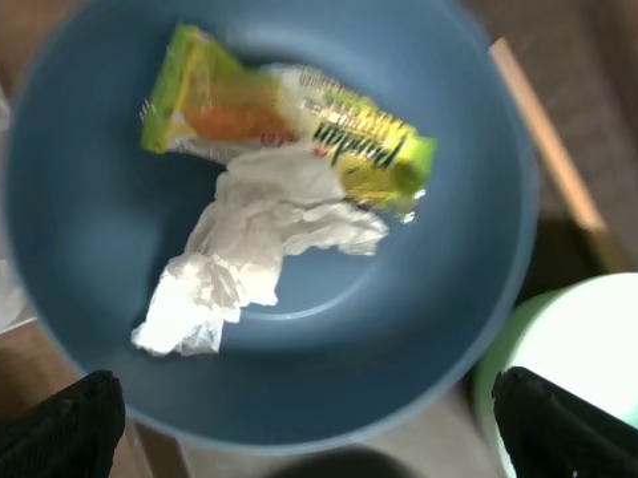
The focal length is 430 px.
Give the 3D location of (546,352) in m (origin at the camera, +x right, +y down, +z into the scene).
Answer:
(0.117, 0.059, 0.224)

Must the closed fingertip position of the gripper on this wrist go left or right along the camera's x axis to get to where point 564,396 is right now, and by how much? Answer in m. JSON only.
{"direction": "right", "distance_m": 0.048}

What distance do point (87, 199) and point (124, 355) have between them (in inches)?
2.66

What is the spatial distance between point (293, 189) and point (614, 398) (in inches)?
7.81

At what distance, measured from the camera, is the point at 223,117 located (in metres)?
0.189

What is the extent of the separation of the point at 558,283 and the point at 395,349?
0.349ft

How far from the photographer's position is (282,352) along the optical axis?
202 millimetres

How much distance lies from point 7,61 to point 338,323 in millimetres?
202

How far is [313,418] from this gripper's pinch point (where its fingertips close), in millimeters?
87

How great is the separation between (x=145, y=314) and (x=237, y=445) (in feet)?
0.232

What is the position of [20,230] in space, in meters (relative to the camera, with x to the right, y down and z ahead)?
(-0.112, -0.003, 0.158)

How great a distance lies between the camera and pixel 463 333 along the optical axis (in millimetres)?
175

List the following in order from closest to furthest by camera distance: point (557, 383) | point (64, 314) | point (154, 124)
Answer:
point (64, 314), point (154, 124), point (557, 383)

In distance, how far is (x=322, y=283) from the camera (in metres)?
0.211

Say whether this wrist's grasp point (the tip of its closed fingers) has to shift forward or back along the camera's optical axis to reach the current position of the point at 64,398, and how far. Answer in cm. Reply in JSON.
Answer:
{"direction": "back", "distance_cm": 1.9}

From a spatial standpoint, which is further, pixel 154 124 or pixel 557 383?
pixel 557 383

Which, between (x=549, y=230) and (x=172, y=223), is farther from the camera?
(x=549, y=230)

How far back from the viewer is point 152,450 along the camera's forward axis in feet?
0.650

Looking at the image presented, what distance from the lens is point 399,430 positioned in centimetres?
21.6

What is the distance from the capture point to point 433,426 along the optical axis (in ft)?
0.718

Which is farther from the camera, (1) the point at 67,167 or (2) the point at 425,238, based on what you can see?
(2) the point at 425,238

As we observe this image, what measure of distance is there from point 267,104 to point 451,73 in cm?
8.1

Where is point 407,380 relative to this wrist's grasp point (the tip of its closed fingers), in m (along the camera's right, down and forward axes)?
(0.039, 0.023, 0.080)

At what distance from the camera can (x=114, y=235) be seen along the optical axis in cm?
19.1

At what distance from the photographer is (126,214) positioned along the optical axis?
194 millimetres

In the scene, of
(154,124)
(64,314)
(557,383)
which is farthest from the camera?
(557,383)

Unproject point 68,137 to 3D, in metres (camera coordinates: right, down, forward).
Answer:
(-0.102, -0.041, 0.172)
